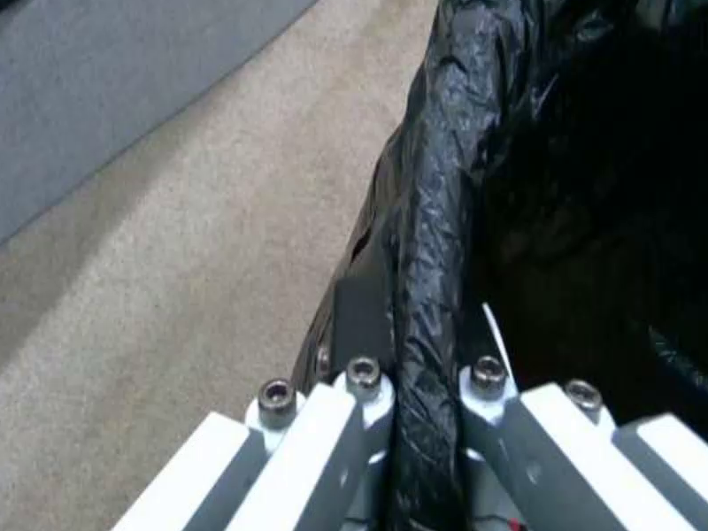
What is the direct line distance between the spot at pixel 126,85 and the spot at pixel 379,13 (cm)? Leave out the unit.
41.7

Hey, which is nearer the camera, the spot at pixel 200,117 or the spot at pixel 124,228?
spot at pixel 124,228

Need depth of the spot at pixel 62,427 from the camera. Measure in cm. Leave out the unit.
40.3

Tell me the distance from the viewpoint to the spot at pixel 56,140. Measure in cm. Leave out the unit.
45.5

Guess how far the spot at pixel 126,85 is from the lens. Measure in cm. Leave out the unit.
49.4

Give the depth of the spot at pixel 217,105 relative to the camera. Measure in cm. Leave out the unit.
59.6

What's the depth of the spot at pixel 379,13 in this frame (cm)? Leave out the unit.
73.0

